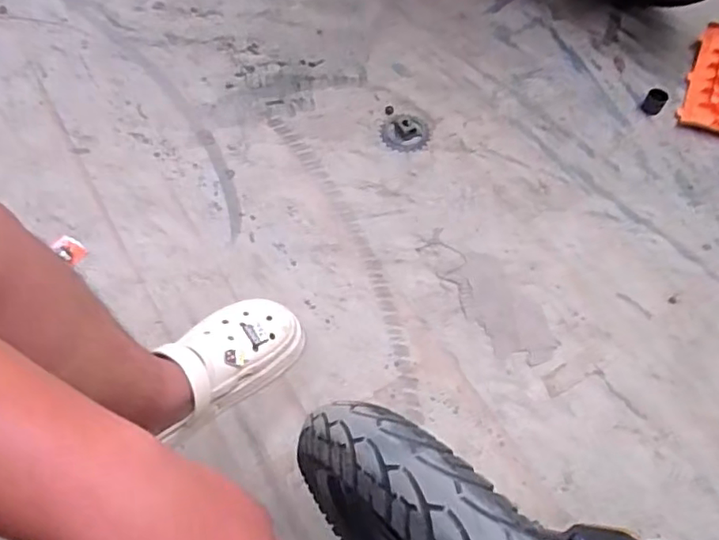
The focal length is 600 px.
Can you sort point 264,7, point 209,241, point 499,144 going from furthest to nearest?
point 264,7
point 499,144
point 209,241

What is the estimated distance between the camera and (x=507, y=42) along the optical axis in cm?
114.9

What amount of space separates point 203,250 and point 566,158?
617mm

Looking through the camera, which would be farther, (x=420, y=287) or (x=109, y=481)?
(x=420, y=287)

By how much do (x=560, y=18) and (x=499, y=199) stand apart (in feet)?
1.638

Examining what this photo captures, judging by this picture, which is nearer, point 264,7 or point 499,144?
point 499,144

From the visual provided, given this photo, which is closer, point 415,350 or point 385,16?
point 415,350

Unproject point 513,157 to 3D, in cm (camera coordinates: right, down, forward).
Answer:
(25.9, -18.8, 99.9)

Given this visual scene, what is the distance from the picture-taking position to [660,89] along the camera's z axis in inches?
41.64

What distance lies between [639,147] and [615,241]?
0.210 m

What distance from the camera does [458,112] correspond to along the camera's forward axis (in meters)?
1.059

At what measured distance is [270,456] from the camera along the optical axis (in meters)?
0.742

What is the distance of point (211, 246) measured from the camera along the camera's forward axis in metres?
0.891

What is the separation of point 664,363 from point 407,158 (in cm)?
49.3

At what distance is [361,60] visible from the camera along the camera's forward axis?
110.4cm

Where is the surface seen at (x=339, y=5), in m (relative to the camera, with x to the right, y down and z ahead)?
(-0.039, -0.523, 1.179)

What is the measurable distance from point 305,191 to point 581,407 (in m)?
0.514

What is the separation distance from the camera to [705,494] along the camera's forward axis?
0.723 meters

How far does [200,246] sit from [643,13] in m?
0.980

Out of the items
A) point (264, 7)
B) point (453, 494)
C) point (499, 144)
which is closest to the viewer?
point (453, 494)

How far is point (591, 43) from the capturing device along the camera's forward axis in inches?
45.21

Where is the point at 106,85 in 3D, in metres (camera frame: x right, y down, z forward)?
(-0.447, -0.326, 1.052)

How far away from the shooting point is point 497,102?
3.527 ft
